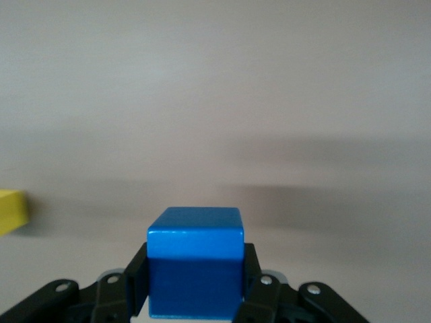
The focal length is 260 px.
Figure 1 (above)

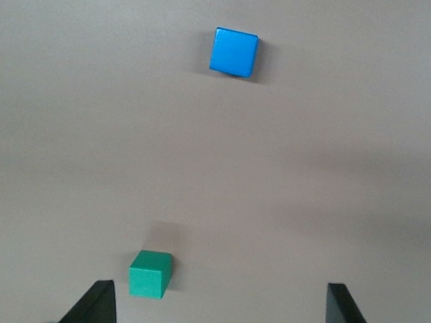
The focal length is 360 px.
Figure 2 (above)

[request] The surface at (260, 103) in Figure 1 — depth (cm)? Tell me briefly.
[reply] The depth is 29.7 cm.
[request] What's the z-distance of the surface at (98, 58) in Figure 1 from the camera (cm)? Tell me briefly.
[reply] That's 30.5 cm.
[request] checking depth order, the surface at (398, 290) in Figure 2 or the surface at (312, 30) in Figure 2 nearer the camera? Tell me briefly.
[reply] the surface at (312, 30) in Figure 2
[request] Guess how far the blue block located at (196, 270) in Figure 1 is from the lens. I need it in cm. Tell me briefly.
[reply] The blue block located at (196, 270) in Figure 1 sits about 13.6 cm away.
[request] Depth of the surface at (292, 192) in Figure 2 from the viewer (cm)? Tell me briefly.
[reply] 51.4 cm.
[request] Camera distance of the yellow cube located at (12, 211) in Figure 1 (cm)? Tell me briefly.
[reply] 33.7 cm, roughly.
